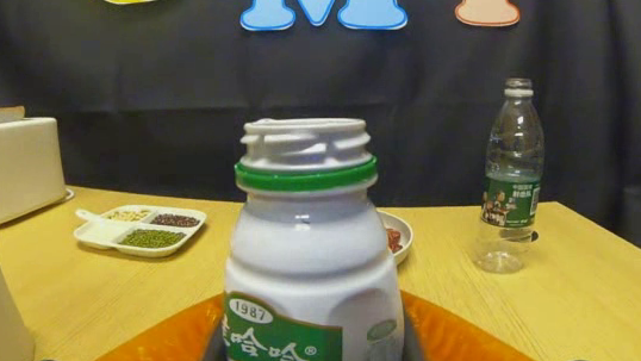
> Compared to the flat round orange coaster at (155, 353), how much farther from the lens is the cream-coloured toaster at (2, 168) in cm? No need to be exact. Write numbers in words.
Thirty-eight centimetres
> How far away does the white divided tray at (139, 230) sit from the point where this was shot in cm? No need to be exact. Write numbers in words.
Fifty centimetres
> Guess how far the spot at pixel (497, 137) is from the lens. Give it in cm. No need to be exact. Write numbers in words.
Thirty-eight centimetres
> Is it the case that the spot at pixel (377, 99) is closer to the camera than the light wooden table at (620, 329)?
No
